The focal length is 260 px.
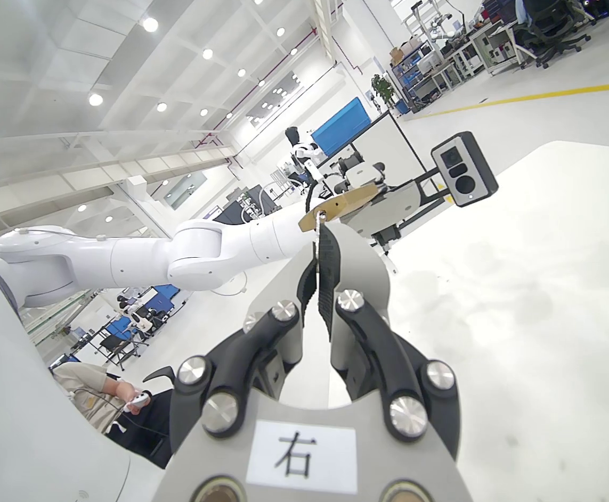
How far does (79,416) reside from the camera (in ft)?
1.09

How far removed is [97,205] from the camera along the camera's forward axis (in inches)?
183.10

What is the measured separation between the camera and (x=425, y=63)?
5137 millimetres

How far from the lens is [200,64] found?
170.31 inches

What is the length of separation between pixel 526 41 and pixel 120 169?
7.07m

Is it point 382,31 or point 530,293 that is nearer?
point 530,293

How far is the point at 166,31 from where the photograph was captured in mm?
3175

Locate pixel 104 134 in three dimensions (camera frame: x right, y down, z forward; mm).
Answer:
(-3338, -1938, 3925)

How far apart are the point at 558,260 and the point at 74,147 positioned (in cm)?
549.6

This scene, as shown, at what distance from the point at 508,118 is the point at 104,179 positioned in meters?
6.01

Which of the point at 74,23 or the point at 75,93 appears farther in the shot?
the point at 75,93

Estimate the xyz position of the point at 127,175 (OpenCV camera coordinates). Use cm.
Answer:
(-338.7, -145.5, 462.9)

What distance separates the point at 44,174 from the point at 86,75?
1.66 m

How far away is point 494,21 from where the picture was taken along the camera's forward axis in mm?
3638

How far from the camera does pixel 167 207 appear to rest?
19.934ft

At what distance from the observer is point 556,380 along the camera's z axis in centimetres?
22.2

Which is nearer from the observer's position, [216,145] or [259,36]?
[259,36]
